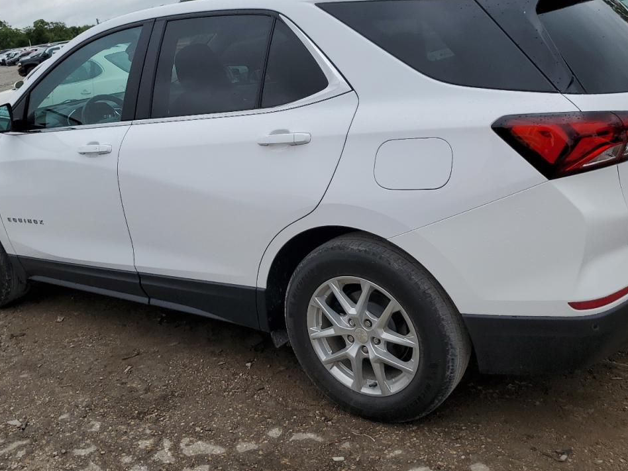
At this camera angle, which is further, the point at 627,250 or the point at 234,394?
the point at 234,394

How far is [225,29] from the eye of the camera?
3.22 meters

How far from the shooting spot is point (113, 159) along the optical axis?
3451 mm

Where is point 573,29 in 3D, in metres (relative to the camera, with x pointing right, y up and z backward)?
(0.93, 0.74, -2.55)

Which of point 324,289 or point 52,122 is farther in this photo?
point 52,122

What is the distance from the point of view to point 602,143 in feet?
7.64

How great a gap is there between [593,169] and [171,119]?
1.88 m

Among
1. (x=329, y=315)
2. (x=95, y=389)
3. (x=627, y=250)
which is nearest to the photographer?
(x=627, y=250)

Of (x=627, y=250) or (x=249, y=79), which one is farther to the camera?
(x=249, y=79)

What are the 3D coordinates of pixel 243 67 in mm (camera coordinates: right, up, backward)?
(-310, 737, -3098)

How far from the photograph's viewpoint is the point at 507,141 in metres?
2.38

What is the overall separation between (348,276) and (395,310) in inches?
8.7

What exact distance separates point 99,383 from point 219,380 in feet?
2.02

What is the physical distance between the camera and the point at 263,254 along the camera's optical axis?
3.02 metres

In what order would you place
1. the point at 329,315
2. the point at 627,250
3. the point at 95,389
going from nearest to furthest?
1. the point at 627,250
2. the point at 329,315
3. the point at 95,389

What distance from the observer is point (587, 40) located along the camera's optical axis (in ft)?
8.37

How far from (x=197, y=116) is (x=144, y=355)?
1.37 meters

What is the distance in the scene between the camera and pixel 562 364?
254 cm

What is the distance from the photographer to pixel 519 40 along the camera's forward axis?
2.46m

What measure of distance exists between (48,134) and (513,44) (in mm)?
2566

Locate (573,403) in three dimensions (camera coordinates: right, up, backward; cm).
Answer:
(108, -70, -302)

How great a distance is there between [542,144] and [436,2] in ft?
2.32

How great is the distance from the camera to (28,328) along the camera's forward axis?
428cm
